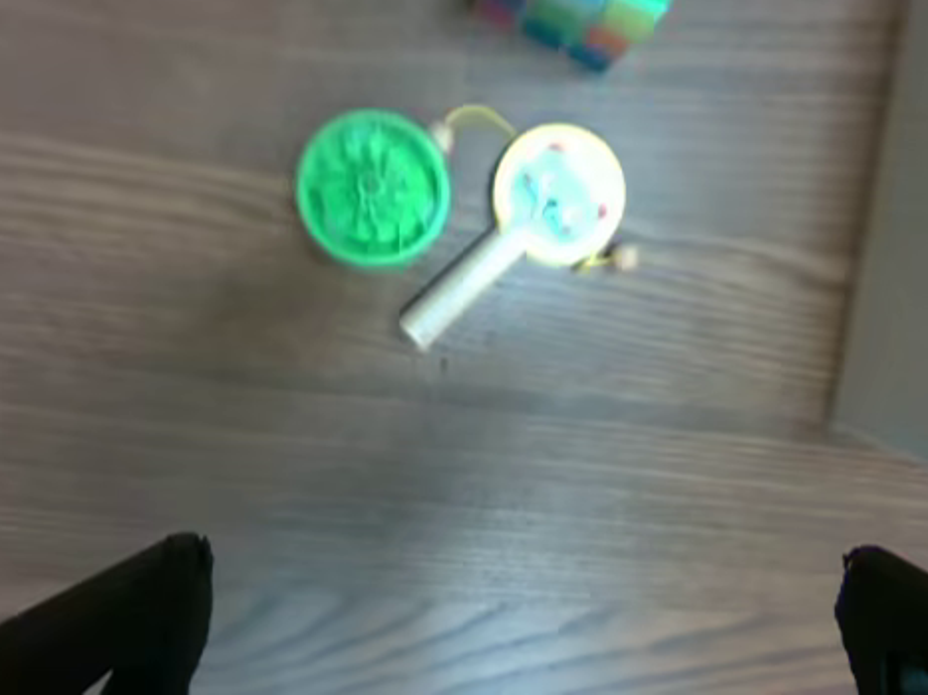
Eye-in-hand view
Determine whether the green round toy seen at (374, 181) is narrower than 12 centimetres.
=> yep
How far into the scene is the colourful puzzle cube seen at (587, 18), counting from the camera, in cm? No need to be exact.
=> 21 centimetres
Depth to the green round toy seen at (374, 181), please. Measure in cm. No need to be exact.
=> 22 centimetres
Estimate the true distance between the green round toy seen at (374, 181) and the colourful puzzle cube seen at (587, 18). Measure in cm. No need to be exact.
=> 9 centimetres
